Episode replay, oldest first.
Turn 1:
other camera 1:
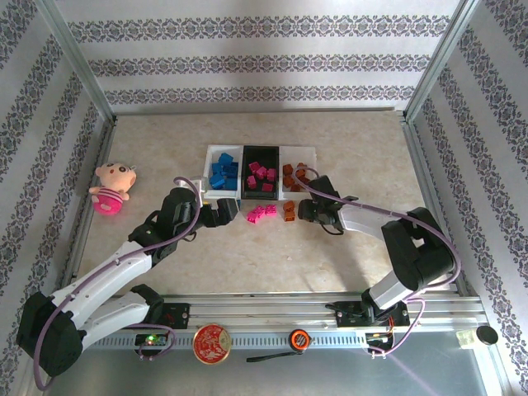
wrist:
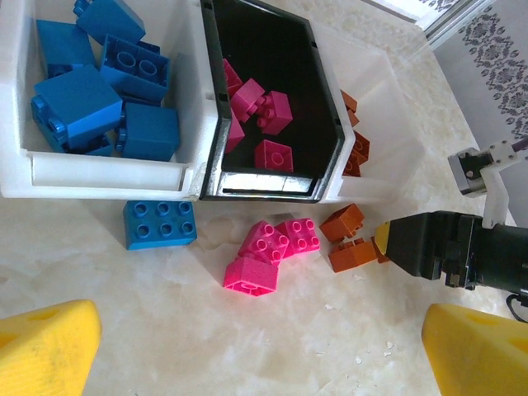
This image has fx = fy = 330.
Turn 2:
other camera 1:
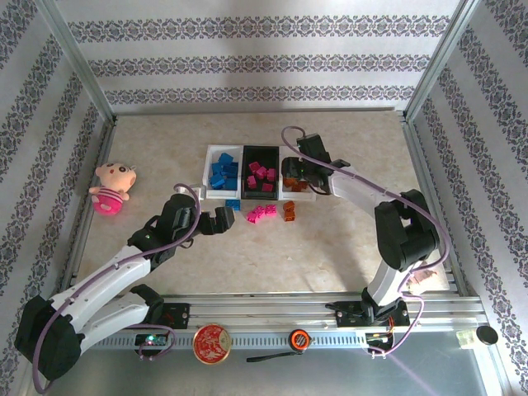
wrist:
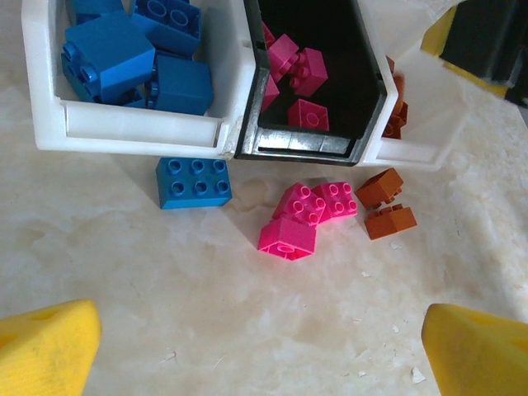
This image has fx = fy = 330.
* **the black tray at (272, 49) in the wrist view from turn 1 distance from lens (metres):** 0.343
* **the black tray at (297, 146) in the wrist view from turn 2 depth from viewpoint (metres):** 0.256
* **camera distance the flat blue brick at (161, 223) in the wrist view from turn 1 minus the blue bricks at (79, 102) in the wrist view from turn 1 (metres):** 0.036
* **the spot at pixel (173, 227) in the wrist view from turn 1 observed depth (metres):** 0.235
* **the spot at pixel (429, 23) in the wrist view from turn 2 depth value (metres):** 0.348
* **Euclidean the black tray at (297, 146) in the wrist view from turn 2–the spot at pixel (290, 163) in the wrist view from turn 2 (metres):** 0.041
